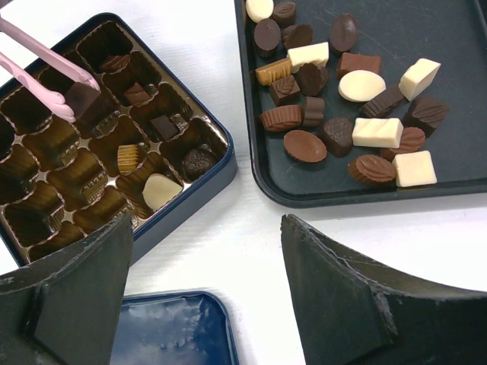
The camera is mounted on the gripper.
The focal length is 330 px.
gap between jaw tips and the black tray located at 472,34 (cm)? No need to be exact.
33
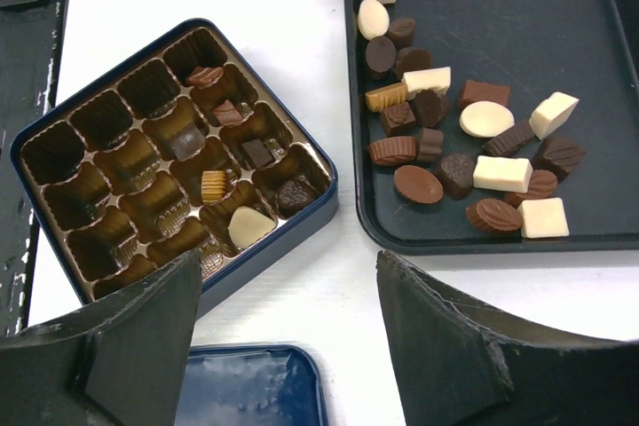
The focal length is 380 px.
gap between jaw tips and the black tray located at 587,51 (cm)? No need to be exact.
33
